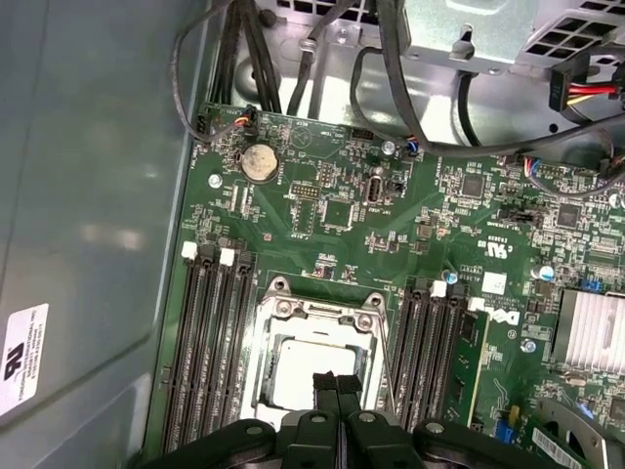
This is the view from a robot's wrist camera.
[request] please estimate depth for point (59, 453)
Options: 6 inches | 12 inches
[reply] 6 inches
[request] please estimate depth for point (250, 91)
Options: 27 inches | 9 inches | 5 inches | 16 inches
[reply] 9 inches
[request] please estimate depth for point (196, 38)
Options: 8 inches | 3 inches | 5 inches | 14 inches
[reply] 8 inches
